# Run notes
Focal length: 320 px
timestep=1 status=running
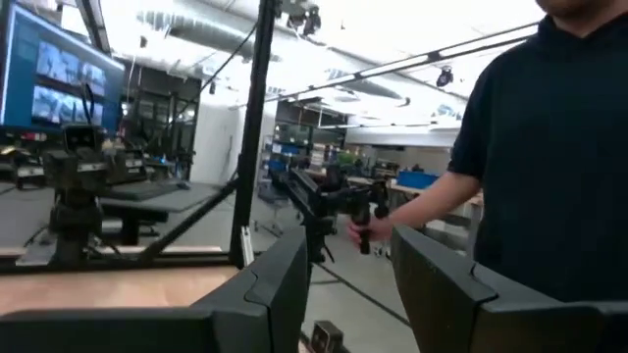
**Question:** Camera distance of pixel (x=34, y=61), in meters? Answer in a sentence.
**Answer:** Measured from the camera, pixel (x=34, y=61) is 1.090 m away.

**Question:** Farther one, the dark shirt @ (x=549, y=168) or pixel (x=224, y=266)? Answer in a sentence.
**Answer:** Of the dark shirt @ (x=549, y=168) and pixel (x=224, y=266), the camera is farther from pixel (x=224, y=266).

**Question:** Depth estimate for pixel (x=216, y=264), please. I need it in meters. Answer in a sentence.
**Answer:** From the viewpoint of this photo, pixel (x=216, y=264) is 0.806 m away.

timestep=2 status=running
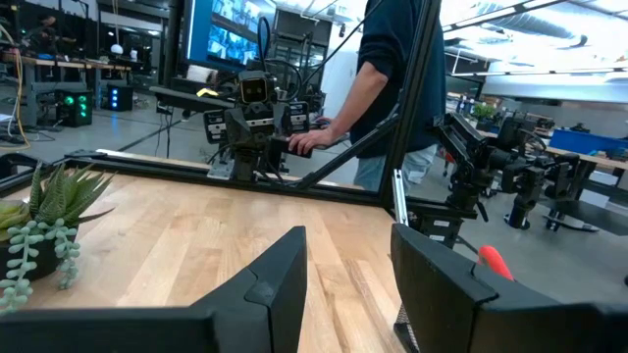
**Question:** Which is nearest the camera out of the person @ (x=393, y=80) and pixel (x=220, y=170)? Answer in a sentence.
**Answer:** Of the person @ (x=393, y=80) and pixel (x=220, y=170), nearest the camera position is pixel (x=220, y=170).

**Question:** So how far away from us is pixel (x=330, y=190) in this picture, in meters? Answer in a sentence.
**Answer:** The depth of pixel (x=330, y=190) is 0.804 m.

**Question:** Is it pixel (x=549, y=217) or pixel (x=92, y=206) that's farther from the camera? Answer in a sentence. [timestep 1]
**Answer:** Comparing pixel (x=549, y=217) with pixel (x=92, y=206), the object at greater depth is pixel (x=92, y=206).

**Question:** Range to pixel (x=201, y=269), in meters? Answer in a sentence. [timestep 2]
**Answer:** Pixel (x=201, y=269) has a depth from the camera of 0.414 m.

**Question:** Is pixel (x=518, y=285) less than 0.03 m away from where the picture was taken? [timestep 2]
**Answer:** No.

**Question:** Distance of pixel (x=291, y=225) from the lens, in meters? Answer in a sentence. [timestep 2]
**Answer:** Looking through the camera, pixel (x=291, y=225) is about 0.603 m away.

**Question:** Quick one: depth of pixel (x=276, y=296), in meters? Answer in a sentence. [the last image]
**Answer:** The estimated depth of pixel (x=276, y=296) from the camera is 0.063 m.

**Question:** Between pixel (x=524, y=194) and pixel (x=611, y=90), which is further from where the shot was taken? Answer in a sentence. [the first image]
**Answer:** Between pixel (x=611, y=90) and pixel (x=524, y=194), the greater distance from the camera belongs to pixel (x=524, y=194).

